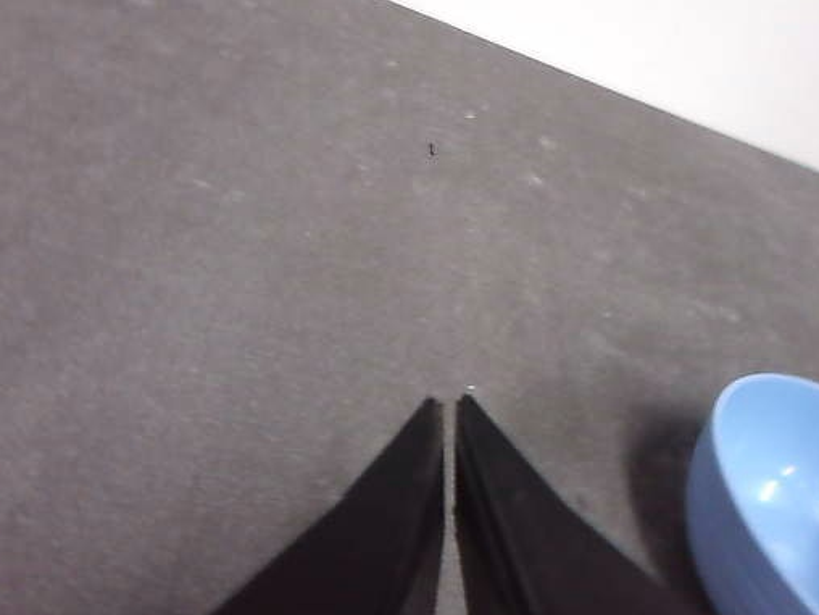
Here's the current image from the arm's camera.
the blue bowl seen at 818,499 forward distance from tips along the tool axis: 14.8 centimetres
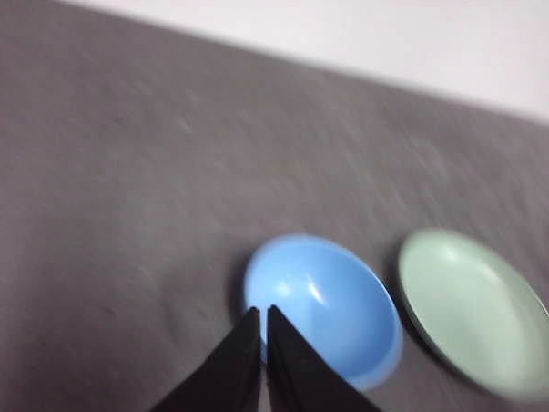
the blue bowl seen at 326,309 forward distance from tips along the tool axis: 22.7 centimetres
